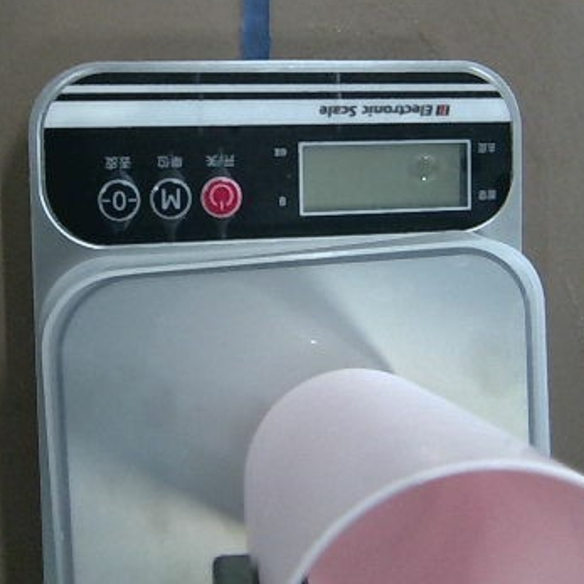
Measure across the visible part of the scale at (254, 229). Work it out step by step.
Physical size ≈ 14.4 cm
Edges: (35, 327), (541, 309)
Size in the image = √((541 − 35)² + (327 − 309)²) = 506 px
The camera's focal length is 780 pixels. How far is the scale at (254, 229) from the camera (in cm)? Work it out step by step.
Distance from the camera = focal length × physical size ÷ size in the image = 780 × 14.4 ÷ 506 = 22.2 cm
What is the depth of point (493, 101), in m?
0.239
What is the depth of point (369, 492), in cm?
15.6
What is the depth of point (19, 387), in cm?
23.5
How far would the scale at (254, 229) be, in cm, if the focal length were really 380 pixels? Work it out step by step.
Distance from the camera = focal length × physical size ÷ size in the image = 380 × 14.4 ÷ 506 = 10.8 cm
